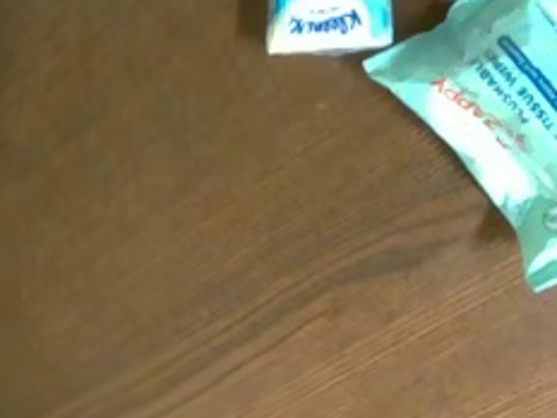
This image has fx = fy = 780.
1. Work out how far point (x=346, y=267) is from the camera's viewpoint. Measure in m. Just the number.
0.369
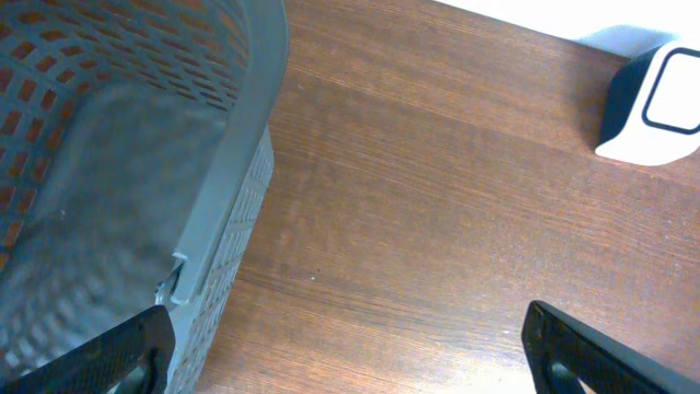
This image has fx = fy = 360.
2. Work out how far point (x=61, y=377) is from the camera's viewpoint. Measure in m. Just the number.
0.061
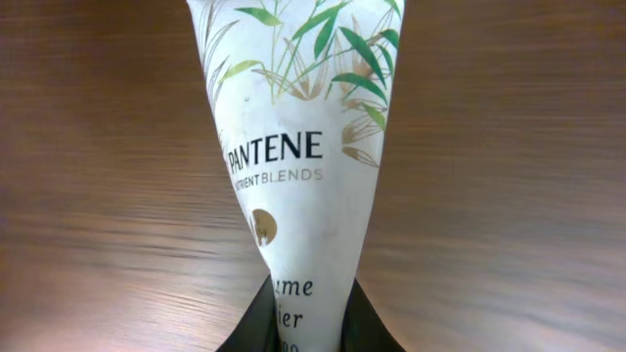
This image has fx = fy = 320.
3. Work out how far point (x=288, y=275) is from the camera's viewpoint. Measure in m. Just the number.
0.070
